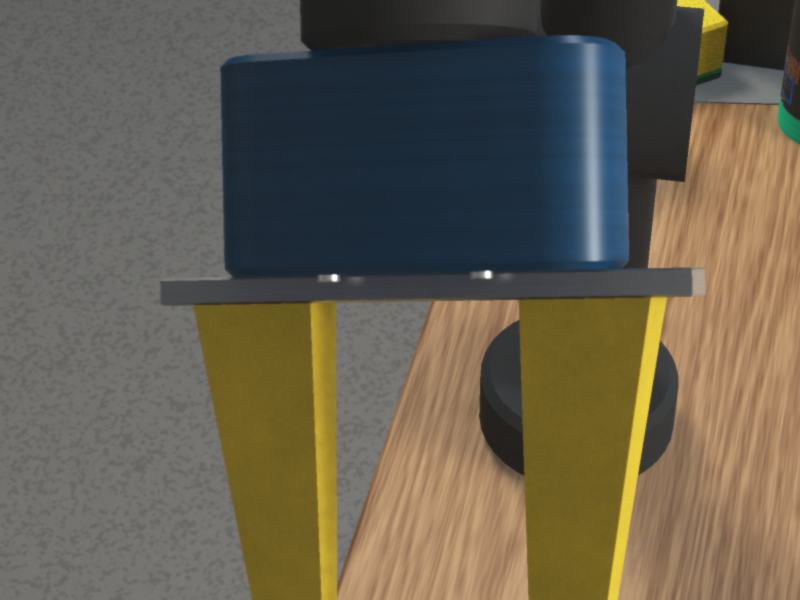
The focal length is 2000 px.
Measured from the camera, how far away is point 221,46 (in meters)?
2.234

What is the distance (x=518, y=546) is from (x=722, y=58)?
0.360 m

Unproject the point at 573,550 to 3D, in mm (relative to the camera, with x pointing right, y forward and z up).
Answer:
(36, 415, -52)

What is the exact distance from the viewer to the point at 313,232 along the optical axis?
16.59 inches

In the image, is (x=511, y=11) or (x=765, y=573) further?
(x=765, y=573)

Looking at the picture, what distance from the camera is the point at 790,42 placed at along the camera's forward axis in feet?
3.456

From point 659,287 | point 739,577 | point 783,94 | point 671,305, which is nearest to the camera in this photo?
point 659,287

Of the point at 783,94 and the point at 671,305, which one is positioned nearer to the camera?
the point at 671,305

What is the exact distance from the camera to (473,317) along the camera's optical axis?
3.223ft

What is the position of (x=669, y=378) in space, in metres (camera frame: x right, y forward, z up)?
(0.121, 0.902, -0.035)

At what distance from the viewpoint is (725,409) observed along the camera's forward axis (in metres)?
0.936

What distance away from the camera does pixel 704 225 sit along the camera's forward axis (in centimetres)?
103.1

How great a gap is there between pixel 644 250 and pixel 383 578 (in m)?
0.180

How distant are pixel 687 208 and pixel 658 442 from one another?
0.606 ft

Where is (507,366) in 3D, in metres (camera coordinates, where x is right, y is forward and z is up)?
(0.049, 0.908, -0.030)

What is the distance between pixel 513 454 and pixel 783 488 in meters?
0.123

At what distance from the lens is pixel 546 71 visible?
1.324 feet

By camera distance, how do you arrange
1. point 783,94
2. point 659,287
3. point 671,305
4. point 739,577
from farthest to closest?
point 783,94 > point 671,305 > point 739,577 > point 659,287

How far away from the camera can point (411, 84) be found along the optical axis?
0.413 meters

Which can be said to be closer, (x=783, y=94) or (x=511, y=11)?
(x=511, y=11)

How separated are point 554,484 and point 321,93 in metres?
0.095

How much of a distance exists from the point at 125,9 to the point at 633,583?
5.098 ft

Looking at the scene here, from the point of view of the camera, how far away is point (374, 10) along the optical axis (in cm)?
40.7
